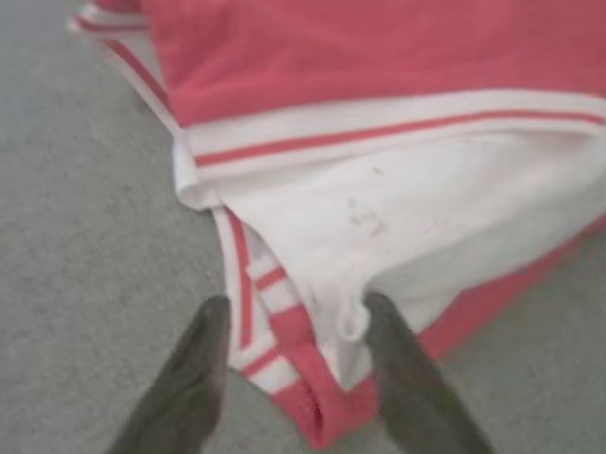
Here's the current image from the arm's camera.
In this image, the depth of the garment at (x=395, y=42) is roughly 170 millimeters.
From the camera's viewpoint, the farther of the surface at (x=364, y=12) and the surface at (x=234, y=214) is the surface at (x=364, y=12).
The surface at (x=276, y=117) sits 149 millimeters from the camera.
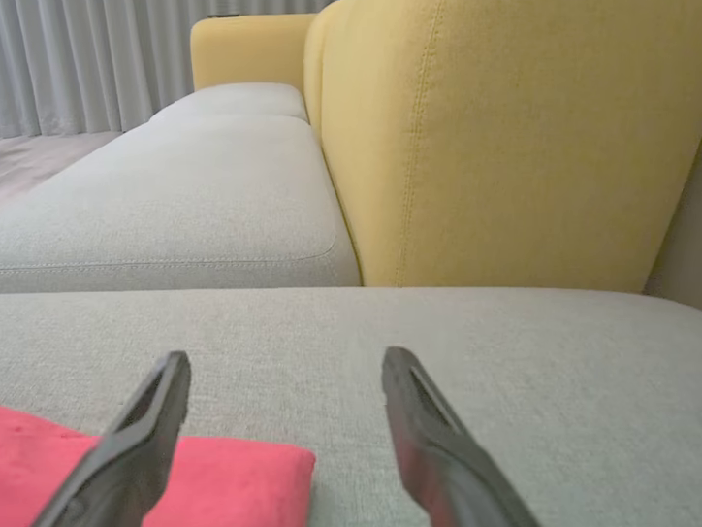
In this image, the depth of the surface at (x=64, y=372) is roughly 266 millimeters.
From the camera's viewpoint, the farther of the surface at (x=671, y=509) and the surface at (x=387, y=254) is the surface at (x=387, y=254).
The surface at (x=676, y=286) sits 561 millimeters from the camera.
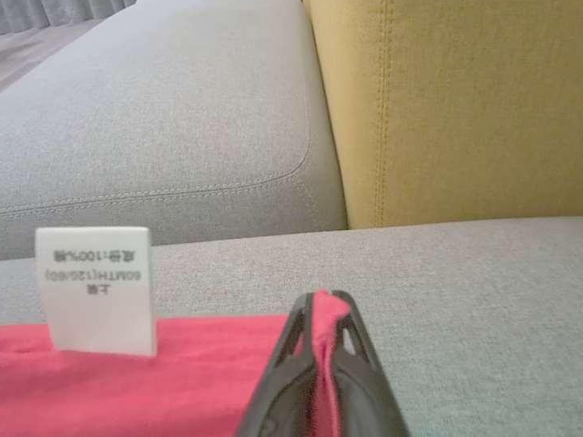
In this image, the depth of the surface at (x=430, y=418) is roughly 150 millimeters.
From the camera's viewpoint, the farther of the surface at (x=172, y=310) and the surface at (x=378, y=31) is the surface at (x=378, y=31).
The surface at (x=382, y=237) sits 280 millimeters from the camera.
